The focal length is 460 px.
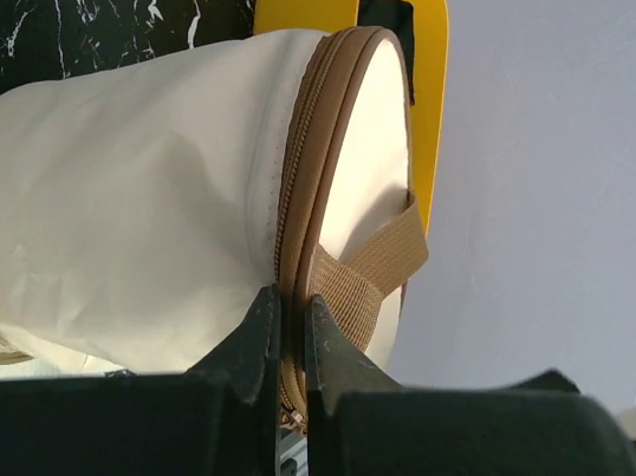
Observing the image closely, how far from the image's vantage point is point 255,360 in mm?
87

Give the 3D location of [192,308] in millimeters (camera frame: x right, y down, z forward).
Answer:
(-43, 24, 157)

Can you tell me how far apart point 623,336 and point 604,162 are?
21.9 cm

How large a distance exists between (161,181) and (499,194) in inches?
22.50

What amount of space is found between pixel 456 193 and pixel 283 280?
58.2 centimetres

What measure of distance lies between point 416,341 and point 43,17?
0.634 m

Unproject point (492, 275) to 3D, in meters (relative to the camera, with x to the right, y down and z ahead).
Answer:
(0.246, 0.054, 0.658)

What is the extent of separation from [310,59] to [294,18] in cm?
25.4

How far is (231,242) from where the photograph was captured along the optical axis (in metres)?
0.149

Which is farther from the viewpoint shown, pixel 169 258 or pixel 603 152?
pixel 603 152

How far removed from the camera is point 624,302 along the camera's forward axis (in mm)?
579

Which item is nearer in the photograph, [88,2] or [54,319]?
[54,319]

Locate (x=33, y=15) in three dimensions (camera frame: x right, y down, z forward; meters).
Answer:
(-0.166, -0.130, 0.262)

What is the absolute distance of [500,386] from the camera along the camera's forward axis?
26.19 inches

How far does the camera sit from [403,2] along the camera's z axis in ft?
1.444

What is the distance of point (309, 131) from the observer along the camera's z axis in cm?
13.6

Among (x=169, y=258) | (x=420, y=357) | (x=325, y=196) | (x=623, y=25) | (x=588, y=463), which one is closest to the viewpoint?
(x=588, y=463)

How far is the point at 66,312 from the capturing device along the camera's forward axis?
0.596ft

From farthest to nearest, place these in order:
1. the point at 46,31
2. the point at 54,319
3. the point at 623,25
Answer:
the point at 623,25 > the point at 46,31 > the point at 54,319

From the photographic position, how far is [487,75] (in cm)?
63.1

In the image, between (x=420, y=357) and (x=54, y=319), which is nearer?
(x=54, y=319)

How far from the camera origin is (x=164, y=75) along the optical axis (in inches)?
6.66

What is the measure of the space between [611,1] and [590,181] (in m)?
0.210
